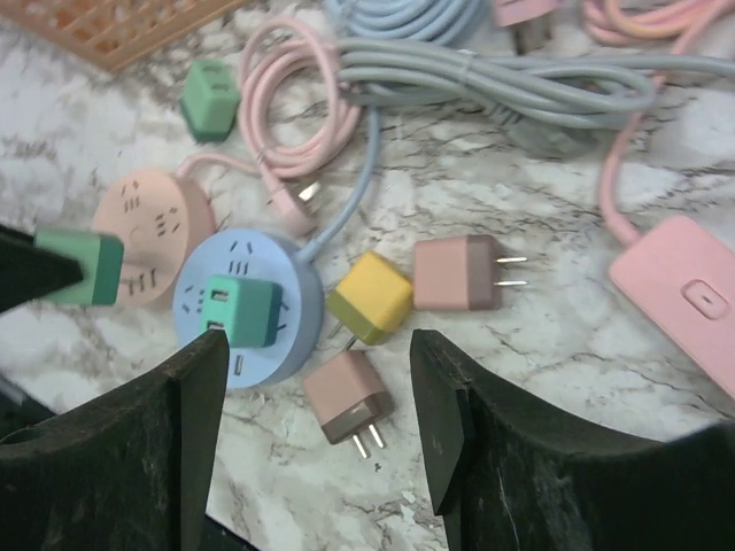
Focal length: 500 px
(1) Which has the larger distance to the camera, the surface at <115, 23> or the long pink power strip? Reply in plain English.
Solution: The surface at <115, 23>, I'd say.
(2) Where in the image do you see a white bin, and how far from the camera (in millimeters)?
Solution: This image doesn't seem to have a white bin in it.
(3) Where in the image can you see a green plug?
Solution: <105, 271>
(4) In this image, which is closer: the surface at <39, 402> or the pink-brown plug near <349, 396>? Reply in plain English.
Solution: I'd say the pink-brown plug near <349, 396>.
